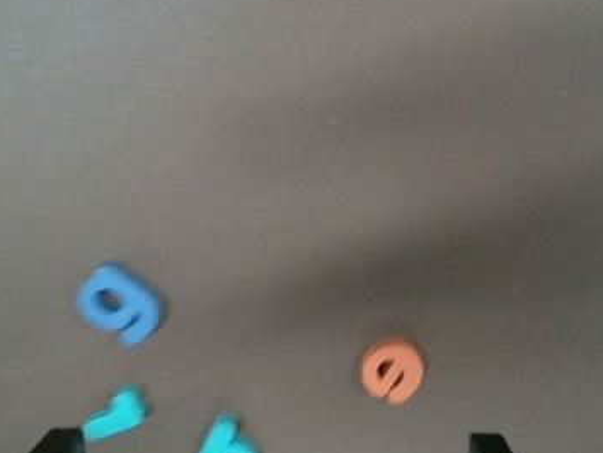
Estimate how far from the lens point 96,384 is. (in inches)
11.4
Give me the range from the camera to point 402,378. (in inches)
11.1
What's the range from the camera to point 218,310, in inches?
11.0
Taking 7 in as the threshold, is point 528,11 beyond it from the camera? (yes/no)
yes
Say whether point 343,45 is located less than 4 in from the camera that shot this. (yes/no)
no
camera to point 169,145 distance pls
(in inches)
10.3
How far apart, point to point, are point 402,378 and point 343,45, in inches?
5.6
